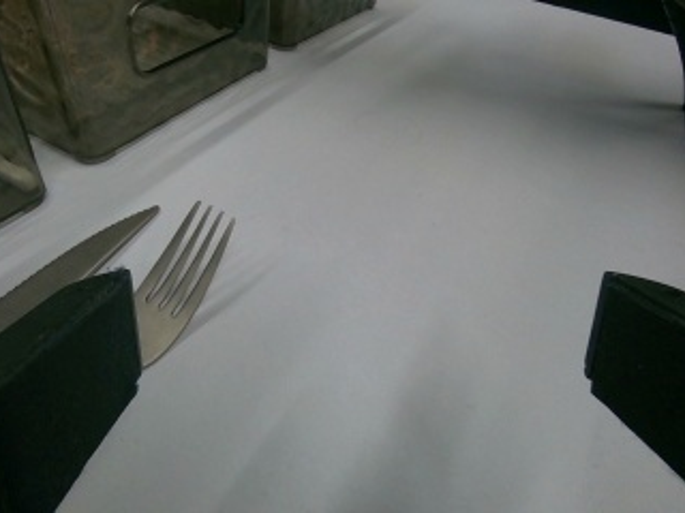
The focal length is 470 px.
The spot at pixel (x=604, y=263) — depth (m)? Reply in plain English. The scene depth at the spot at pixel (x=604, y=263) is 0.221 m.
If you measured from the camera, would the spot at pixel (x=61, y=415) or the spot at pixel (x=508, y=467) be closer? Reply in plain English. Between the spot at pixel (x=61, y=415) and the spot at pixel (x=508, y=467), the one that comes first in depth is the spot at pixel (x=61, y=415).
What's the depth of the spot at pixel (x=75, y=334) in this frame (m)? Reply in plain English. The camera sees the spot at pixel (x=75, y=334) at a depth of 0.067 m.
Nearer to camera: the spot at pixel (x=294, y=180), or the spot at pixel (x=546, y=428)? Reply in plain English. Comparing the spot at pixel (x=294, y=180) with the spot at pixel (x=546, y=428), the nearer to the camera is the spot at pixel (x=546, y=428).
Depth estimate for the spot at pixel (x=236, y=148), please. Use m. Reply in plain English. The spot at pixel (x=236, y=148) lies at roughly 0.240 m from the camera.
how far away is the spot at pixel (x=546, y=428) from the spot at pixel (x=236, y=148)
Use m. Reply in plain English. A string stretched from the spot at pixel (x=236, y=148) to the spot at pixel (x=546, y=428) would measure 0.187 m.
